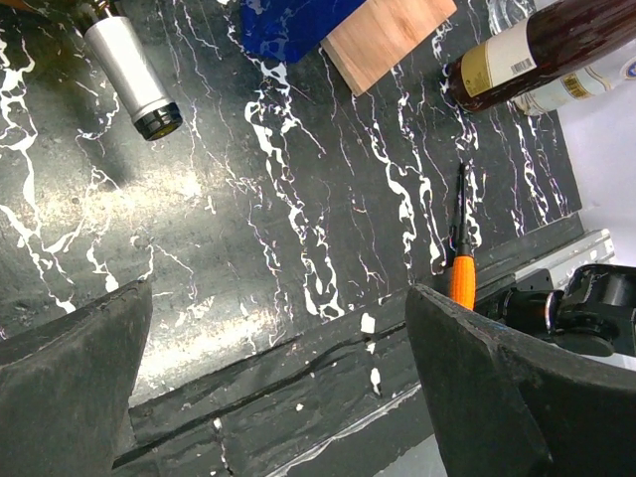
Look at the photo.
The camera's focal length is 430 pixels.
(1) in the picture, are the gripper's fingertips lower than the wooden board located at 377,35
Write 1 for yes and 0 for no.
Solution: 1.
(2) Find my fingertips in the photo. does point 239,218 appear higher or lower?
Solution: In the photo, point 239,218 appears higher than the fingertips.
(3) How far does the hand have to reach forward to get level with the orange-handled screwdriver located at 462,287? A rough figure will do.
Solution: About 19cm, forward only.
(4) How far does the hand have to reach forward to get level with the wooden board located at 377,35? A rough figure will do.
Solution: About 39cm, forward only.
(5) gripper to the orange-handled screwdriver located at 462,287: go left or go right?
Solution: Should be right.
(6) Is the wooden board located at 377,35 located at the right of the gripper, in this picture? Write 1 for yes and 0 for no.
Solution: 1
